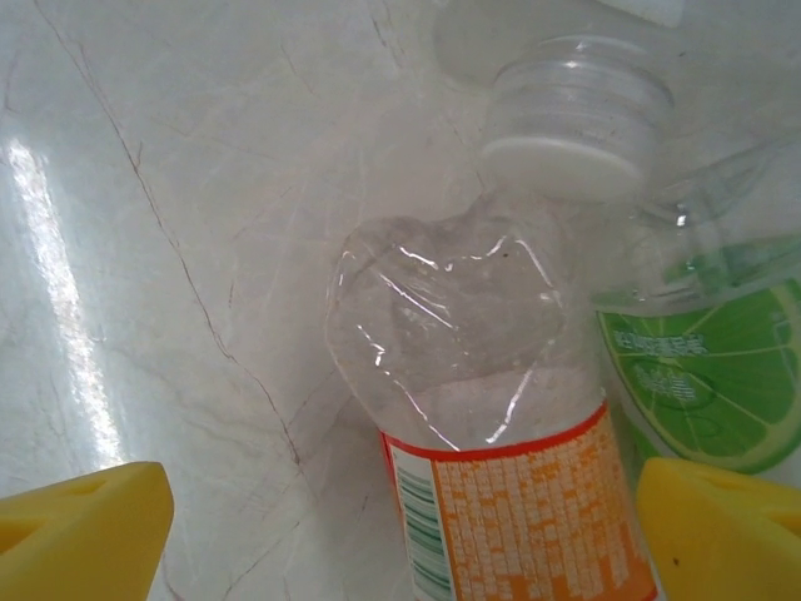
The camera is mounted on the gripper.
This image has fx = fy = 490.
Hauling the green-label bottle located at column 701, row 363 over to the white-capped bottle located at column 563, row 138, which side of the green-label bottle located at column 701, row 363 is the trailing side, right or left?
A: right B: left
A: right
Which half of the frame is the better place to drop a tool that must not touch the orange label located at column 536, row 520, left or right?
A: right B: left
B: left
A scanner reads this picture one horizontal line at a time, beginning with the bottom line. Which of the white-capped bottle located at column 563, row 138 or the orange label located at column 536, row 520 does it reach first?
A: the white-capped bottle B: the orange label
B: the orange label
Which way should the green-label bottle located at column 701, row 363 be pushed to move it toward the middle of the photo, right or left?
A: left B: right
A: left
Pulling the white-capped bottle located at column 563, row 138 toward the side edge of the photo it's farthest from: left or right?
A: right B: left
B: left
